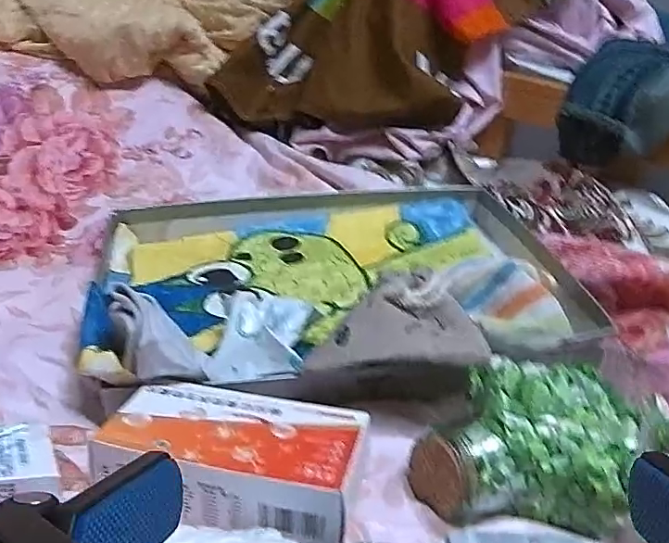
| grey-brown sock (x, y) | (398, 320) |
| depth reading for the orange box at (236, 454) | 32 centimetres. |
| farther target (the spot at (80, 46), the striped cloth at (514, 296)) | The spot at (80, 46). |
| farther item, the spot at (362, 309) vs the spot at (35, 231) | The spot at (35, 231). |
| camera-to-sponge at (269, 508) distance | Not visible. |
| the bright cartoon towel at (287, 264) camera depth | 59 centimetres. |
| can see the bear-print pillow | False. |
